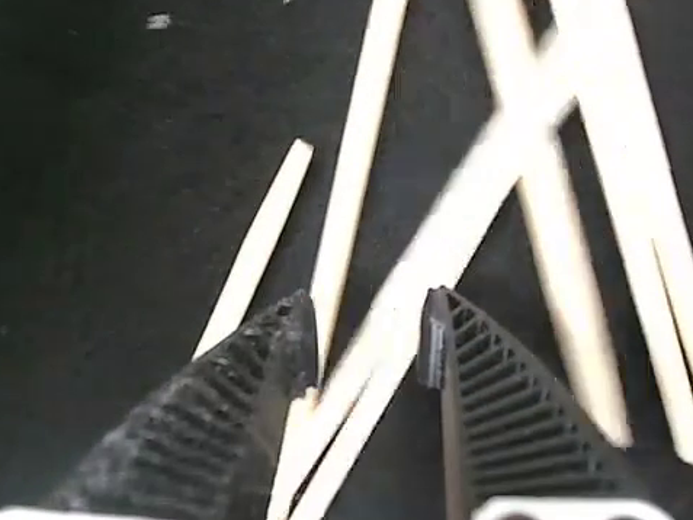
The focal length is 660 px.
**Less than 90 mm from the camera: is that where point (x=182, y=292) is?**
No

**I'd like the distance from the camera to point (x=532, y=307). Give it in millimeters.**
134 mm

**How far from point (x=458, y=150) is point (x=532, y=307) (millimeters)?**
35 mm

**Depth of point (x=318, y=47) from the viewer (millimeters)?**
123 mm

**How far away from the viewer does point (x=212, y=70) sit (millimeters)?**
125 mm

**Give an estimate of the distance between point (x=315, y=153) and point (x=212, y=70). Give it in millimeters.**
25 mm

**camera to point (x=315, y=153) distance pls
Give it in millimeters.**
128 mm

**Less than 70 mm between the lens and point (x=381, y=397)?**
No

